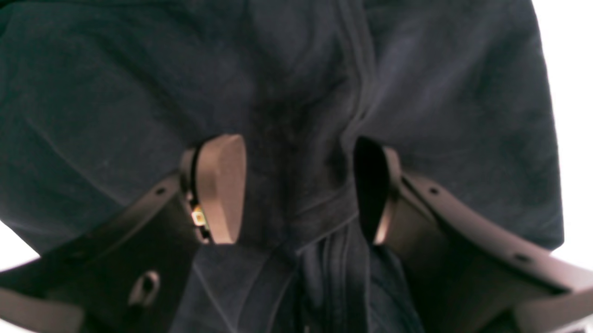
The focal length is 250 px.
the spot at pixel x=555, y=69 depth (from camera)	13.5cm.
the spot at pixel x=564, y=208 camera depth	12.9cm.
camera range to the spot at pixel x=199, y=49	13.5cm.
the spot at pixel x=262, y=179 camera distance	13.5cm.
